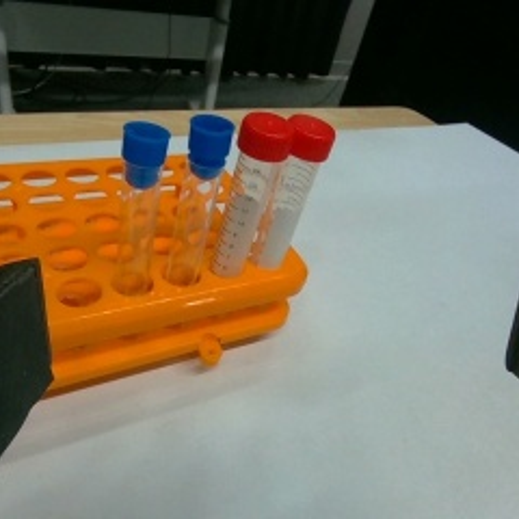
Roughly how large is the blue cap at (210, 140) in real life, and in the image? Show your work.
Real size ≈ 2.3 cm
Opposite edges: (210, 115), (210, 178)
Apparent size = 178 − 115 = 63 px
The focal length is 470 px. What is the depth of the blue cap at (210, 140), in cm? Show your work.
Distance = focal length × real size ÷ apparent size = 470 × 2.3 ÷ 63 = 17.2 cm
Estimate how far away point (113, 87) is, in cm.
200.5
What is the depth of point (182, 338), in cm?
21.9
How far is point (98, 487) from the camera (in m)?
0.181
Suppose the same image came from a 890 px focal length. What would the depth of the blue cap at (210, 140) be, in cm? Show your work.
Distance = focal length × real size ÷ apparent size = 890 × 2.3 ÷ 63 = 32.5 cm
